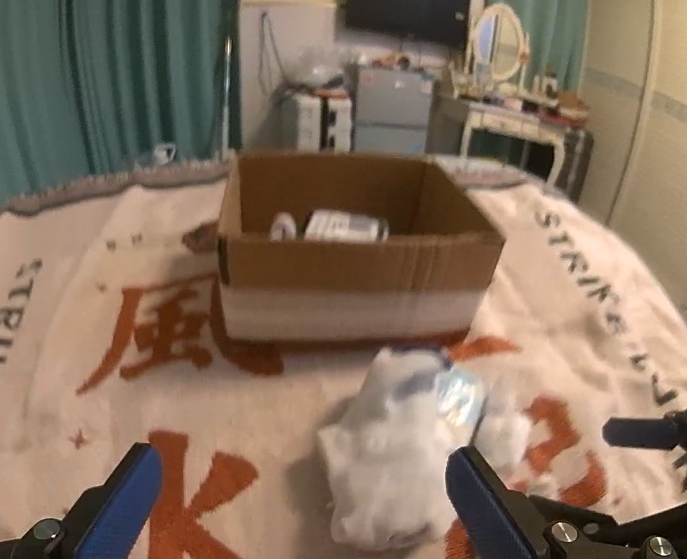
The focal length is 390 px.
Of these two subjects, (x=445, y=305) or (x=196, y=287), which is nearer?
(x=445, y=305)

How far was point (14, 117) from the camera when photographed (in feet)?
3.303

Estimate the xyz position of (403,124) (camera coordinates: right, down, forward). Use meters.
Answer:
(0.313, -0.793, 1.863)

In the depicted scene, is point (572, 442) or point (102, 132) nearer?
point (572, 442)

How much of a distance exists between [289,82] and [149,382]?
1963mm

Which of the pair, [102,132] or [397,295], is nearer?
[397,295]

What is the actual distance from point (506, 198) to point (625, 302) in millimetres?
259

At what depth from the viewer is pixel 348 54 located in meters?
1.815

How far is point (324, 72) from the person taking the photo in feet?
5.572

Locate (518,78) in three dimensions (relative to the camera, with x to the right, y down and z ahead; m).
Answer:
(1.145, -1.339, 2.113)

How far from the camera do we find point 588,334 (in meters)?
0.370

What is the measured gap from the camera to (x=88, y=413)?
0.250 metres

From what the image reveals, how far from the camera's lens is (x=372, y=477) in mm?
178

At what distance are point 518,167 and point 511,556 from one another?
276.4 cm

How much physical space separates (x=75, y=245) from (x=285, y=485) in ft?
1.318

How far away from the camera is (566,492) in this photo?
211 mm

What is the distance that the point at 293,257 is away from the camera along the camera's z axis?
0.837ft

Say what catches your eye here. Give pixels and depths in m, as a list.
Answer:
- cardboard box [355, 272]: 0.269 m
